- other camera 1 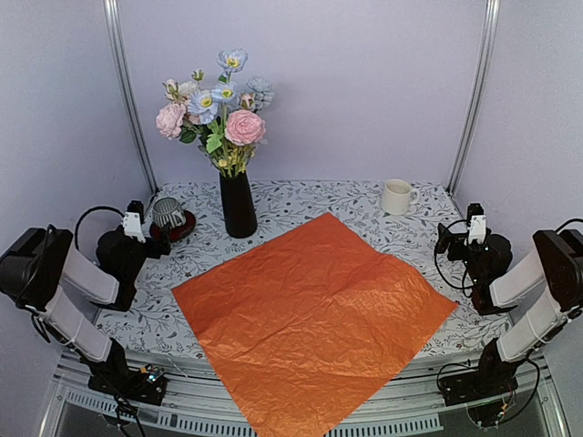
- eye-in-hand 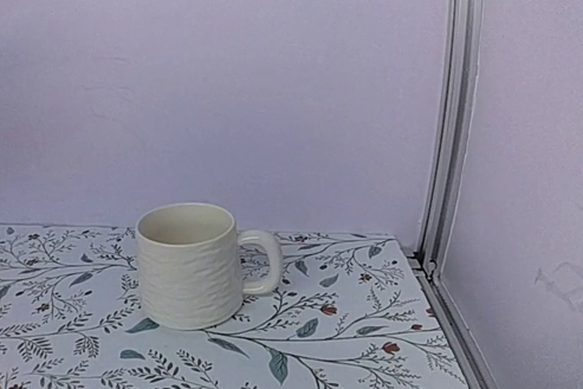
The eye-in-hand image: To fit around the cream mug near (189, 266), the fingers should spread 130 millimetres.
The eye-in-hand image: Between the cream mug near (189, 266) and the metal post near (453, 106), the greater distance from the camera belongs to the metal post.
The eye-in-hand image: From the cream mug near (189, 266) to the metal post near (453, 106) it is 345 millimetres.
